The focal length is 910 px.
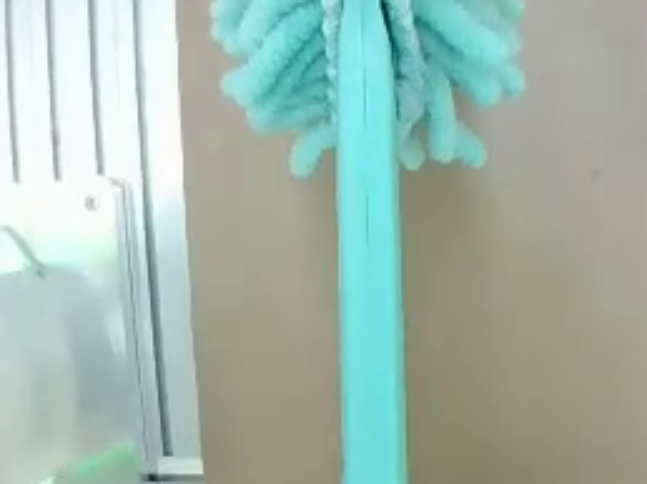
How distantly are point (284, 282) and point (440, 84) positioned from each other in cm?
23.1

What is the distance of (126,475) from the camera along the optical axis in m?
0.569

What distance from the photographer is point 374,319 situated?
13.6 centimetres

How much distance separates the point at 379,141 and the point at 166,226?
42.7cm

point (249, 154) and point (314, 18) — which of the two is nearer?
point (314, 18)

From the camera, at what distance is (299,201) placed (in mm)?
393

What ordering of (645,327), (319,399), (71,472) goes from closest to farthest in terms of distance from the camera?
(645,327) < (319,399) < (71,472)

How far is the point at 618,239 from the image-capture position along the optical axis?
0.370 meters

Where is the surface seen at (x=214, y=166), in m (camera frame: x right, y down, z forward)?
(-0.048, -0.034, 0.398)

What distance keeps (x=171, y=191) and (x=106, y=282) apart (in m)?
0.070

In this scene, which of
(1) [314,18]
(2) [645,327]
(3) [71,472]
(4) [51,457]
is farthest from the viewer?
(3) [71,472]

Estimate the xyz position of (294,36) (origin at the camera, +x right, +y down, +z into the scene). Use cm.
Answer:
(-0.5, -3.7, 16.0)

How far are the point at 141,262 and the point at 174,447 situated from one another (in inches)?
4.84

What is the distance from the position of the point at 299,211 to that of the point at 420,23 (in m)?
0.230

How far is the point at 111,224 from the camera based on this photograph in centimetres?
55.3

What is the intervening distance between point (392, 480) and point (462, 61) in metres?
0.083

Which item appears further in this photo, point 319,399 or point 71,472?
point 71,472

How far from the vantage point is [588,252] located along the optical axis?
0.372 meters

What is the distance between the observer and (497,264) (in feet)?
1.246

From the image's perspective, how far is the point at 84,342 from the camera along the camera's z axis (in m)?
0.540

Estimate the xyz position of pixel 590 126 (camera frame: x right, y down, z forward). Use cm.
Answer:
(11.2, -5.0, 36.8)

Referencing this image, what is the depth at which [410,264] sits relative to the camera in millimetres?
386
